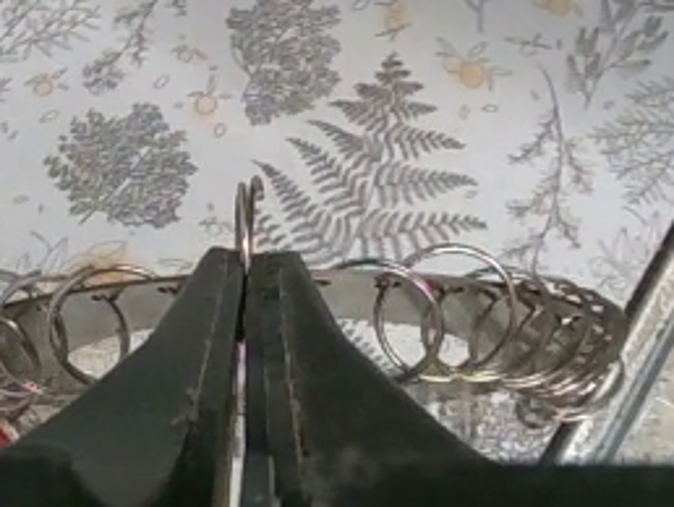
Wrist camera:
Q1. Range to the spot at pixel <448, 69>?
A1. 46.1 cm

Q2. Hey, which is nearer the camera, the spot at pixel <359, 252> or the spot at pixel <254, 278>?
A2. The spot at pixel <254, 278>

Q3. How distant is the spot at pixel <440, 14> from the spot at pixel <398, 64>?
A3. 3.4 cm

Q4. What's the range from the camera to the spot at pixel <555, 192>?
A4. 45.0 cm

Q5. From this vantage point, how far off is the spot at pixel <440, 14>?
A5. 46.9 cm

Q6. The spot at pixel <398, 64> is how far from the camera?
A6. 45.9 cm

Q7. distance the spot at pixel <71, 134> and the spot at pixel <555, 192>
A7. 21.2 cm

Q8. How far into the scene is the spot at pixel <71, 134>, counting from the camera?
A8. 43.2 cm

